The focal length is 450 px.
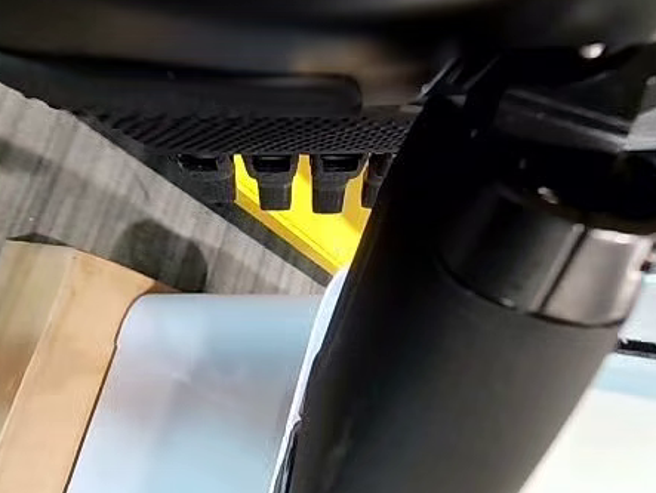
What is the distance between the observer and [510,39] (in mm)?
52

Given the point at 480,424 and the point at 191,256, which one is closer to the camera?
the point at 480,424

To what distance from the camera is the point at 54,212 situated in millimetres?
625

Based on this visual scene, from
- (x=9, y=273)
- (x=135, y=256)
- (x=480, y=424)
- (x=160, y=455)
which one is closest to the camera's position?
(x=480, y=424)

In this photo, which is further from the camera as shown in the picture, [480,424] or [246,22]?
[480,424]

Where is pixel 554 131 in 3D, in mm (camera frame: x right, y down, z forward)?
(30, -15, 61)

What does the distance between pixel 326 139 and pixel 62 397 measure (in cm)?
51.8

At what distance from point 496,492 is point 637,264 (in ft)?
0.153

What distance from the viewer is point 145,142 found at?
10.5 centimetres

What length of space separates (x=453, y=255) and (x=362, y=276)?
18 millimetres

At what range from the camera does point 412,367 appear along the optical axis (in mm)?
70

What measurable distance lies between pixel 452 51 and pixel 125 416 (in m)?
0.527

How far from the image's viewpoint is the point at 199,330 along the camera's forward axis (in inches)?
18.36

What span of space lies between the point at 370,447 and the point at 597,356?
0.039 m

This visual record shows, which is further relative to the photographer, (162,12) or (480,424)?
(480,424)

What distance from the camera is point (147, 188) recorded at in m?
0.750

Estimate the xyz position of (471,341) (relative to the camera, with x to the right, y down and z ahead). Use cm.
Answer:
(2.1, 1.4, 6.6)

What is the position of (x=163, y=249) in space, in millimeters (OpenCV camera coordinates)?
(-296, 7, 790)

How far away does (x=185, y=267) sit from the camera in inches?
32.88

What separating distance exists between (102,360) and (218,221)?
421 millimetres

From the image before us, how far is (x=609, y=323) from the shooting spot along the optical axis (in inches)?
2.59

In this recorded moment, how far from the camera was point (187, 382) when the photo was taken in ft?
1.477

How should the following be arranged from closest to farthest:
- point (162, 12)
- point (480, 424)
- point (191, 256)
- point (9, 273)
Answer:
point (162, 12)
point (480, 424)
point (9, 273)
point (191, 256)
